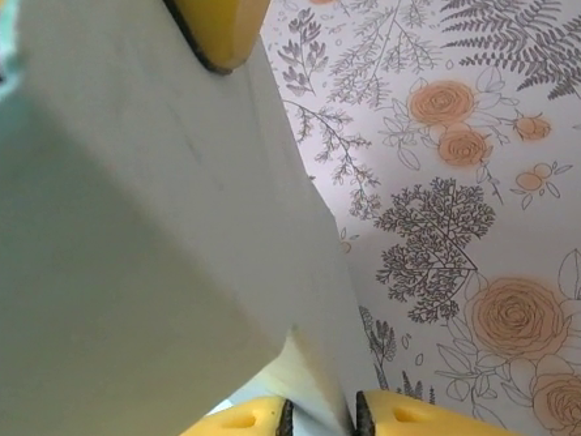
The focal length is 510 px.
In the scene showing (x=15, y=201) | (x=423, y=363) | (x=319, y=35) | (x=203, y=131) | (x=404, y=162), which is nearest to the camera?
(x=15, y=201)

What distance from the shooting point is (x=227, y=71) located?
0.254 ft

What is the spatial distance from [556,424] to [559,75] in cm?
20.5

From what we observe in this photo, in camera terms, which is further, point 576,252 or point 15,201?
point 576,252

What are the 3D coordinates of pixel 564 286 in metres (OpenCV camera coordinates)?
(0.123, 0.031, 0.220)

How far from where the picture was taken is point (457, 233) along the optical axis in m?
0.253

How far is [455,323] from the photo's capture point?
226 millimetres

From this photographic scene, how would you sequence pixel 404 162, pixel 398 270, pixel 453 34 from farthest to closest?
pixel 453 34, pixel 404 162, pixel 398 270

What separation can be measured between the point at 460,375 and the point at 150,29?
19.8 centimetres

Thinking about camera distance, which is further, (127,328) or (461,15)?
(461,15)

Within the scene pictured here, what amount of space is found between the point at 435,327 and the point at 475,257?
41mm

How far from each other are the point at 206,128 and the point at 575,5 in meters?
0.359

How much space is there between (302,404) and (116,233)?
6.2 centimetres

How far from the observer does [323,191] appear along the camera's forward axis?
0.296m

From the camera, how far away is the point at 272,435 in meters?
0.073

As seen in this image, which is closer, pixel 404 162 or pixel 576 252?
pixel 576 252

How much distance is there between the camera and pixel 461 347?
0.218m

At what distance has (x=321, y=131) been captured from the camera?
1.075ft

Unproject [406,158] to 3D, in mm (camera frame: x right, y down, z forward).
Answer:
(67, -34, 293)

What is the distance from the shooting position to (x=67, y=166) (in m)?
0.037

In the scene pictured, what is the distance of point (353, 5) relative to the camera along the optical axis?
0.405 m

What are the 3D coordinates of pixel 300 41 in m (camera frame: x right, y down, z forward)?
(0.008, -0.137, 0.395)

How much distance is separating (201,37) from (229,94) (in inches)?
0.52
